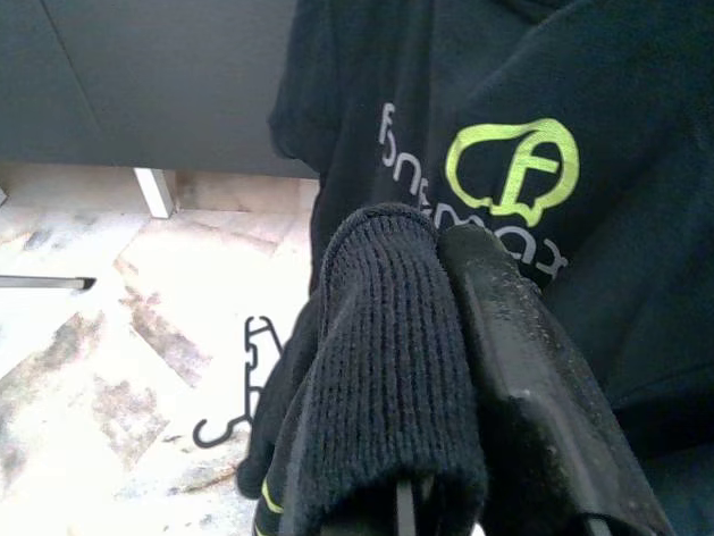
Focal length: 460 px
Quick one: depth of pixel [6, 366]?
About 32.2in.
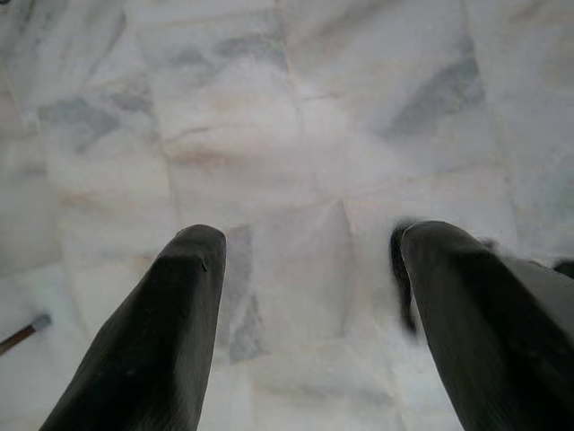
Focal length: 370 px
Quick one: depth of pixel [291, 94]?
About 26.1in.
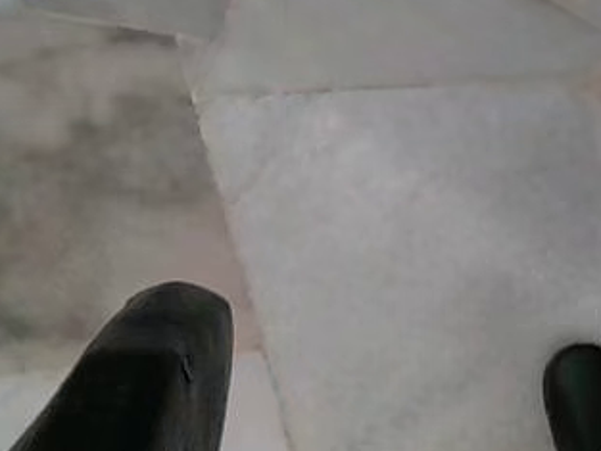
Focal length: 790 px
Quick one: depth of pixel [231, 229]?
About 27.1in.
